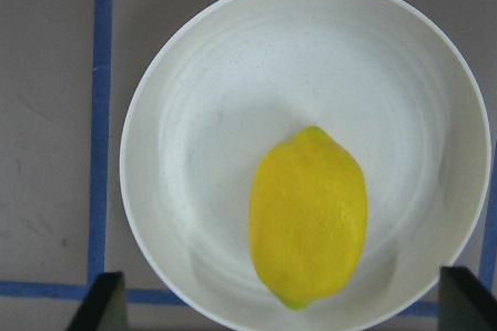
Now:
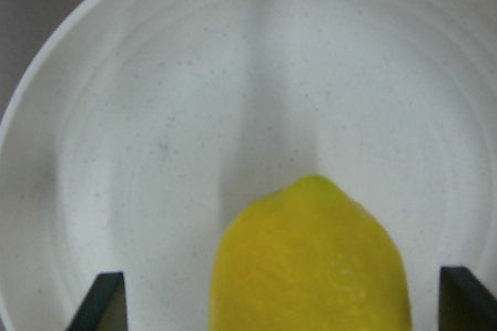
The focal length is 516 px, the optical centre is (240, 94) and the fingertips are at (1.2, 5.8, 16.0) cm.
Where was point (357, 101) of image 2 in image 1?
[338, 85]
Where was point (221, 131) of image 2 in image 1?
[255, 104]
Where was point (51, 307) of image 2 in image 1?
[151, 214]
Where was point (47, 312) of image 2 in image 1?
[149, 217]
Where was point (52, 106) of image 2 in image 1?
[158, 87]
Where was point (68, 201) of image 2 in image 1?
[161, 148]
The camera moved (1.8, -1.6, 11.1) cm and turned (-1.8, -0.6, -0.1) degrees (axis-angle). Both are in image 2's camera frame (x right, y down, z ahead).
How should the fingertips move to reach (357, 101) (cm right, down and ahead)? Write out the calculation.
Same point in image 1: (338, 85)
Lens distortion: small
Corrected for the turn = (338, 85) rotated by (1.8, 0.6, 0.1) degrees = (344, 69)
Disparity in y = 69 - 101 = -32 px
Pixels from centre = 69 - 94 = -25 px
Depth = (focal length * move down - pixels from centre * move ahead) / disparity = (516 * (-1.6) - (-25) * 11.1) / (-32) = (-825.6 - (-277.5)) / (-32) = -548.1 / (-32) = 17.1 cm
Right of the camera = (x - centre x) * depth / focal length = (357 - 240) * 17.1 / 516 = 3.9 cm
Down from the camera = (y - centre y) * depth / focal length = (101 - 94) * 17.1 / 516 = 0.2 cm
Offset = (right, down, depth) - fingertips = (3.9, 0.2, 17.1) - (1.2, 5.8, 16.0) = (2.7, -5.6, 1.1) cm
Between the fingers? no
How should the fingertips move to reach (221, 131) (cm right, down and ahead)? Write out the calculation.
Same point in image 1: (255, 104)
Lens distortion: small
Corrected for the turn = (255, 104) rotated by (1.8, 0.6, 0.1) degrees = (260, 88)
Disparity in y = 88 - 131 = -43 px
Pixels from centre = 88 - 94 = -6 px
Depth = (focal length * move down - pixels from centre * move ahead) / disparity = (516 * (-1.6) - (-6) * 11.1) / (-43) = (-825.6 - (-66.6)) / (-43) = -759 / (-43) = 17.7 cm
Right of the camera = (x - centre x) * depth / focal length = (221 - 240) * 17.7 / 516 = -0.7 cm
Down from the camera = (y - centre y) * depth / focal length = (131 - 94) * 17.7 / 516 = 1.3 cm
Offset = (right, down, depth) - fingertips = (-0.7, 1.3, 17.7) - (1.2, 5.8, 16.0) = (-1.9, -4.5, 1.7) cm
Between the fingers? no
